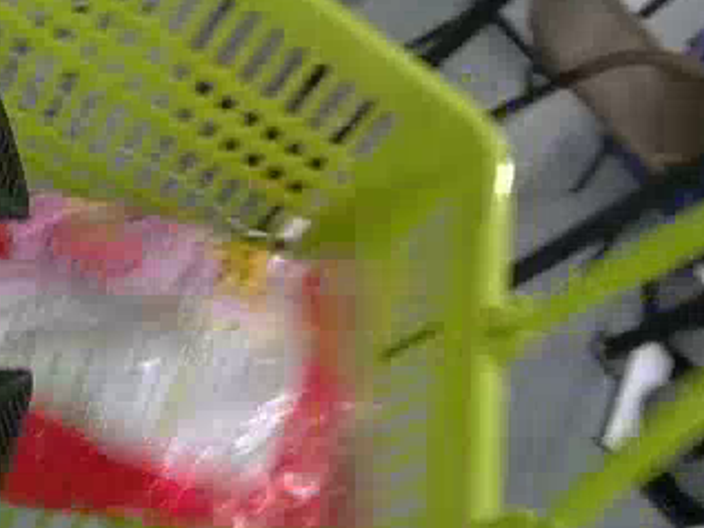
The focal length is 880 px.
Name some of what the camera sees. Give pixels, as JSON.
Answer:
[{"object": "bag", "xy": [132, 349]}, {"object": "basket", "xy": [443, 187]}]

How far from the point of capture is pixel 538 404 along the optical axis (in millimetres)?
1809

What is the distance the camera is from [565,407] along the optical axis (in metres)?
1.849

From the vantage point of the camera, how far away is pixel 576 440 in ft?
5.971

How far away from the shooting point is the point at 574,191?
2192 millimetres

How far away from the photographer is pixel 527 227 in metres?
2.044
